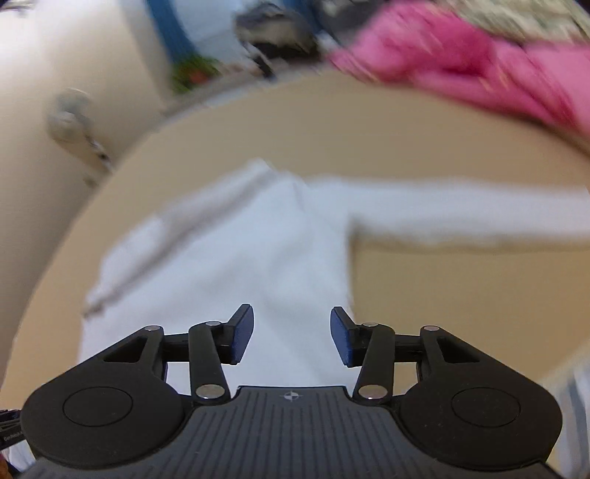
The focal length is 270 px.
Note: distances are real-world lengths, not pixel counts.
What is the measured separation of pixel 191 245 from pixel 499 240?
0.443 metres

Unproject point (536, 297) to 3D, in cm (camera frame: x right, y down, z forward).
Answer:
(26.2, 5.6, 22.1)

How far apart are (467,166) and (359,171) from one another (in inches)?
7.80

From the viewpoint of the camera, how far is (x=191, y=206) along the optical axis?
1.573 feet

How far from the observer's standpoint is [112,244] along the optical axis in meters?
0.547

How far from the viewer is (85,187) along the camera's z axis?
5.693 ft

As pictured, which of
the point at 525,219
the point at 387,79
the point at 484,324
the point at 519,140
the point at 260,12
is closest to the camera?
the point at 484,324

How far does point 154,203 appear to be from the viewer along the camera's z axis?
24.11 inches

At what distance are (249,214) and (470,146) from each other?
440mm

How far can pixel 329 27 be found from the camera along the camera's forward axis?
1695mm

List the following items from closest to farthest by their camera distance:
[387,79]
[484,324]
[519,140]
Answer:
[484,324] → [519,140] → [387,79]

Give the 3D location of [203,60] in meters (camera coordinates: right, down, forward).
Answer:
(-0.806, -1.570, 1.852)

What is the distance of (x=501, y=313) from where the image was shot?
0.745 feet

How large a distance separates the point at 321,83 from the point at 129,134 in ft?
5.574

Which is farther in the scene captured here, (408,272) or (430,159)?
(430,159)

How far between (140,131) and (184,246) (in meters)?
2.030

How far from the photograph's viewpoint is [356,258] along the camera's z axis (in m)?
0.333

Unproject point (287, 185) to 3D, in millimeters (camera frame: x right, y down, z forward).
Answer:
(-19, -101, 453)

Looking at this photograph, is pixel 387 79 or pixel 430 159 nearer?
pixel 430 159

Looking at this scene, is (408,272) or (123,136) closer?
(408,272)

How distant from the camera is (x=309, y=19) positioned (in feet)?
5.685

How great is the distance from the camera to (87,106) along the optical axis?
1353 mm

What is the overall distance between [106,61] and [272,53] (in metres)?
1.308
